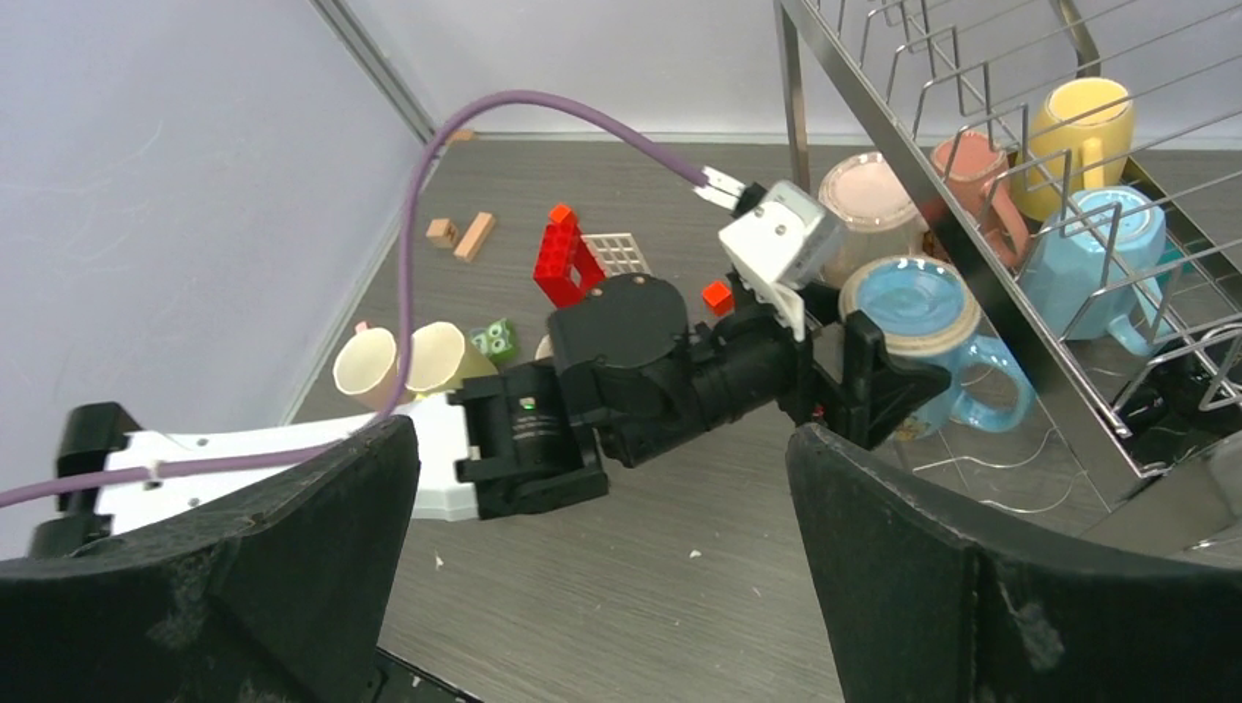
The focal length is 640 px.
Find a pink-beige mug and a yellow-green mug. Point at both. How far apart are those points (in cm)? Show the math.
Pink-beige mug: at (968, 161), depth ≈ 51.4 cm
Yellow-green mug: at (1084, 117), depth ≈ 49.5 cm
Difference in the image plane ≈ 8.7 cm
Depth difference = 51.4 - 49.5 = 1.9 cm
Total distance = sqrt(difference in the image plane^2 + depth difference^2) = sqrt(8.7^2 + 1.9^2) = 8.9 cm
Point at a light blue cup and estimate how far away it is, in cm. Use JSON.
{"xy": [907, 289], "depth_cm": 40.5}
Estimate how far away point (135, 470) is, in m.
0.311
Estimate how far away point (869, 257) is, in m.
0.538
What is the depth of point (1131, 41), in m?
0.579
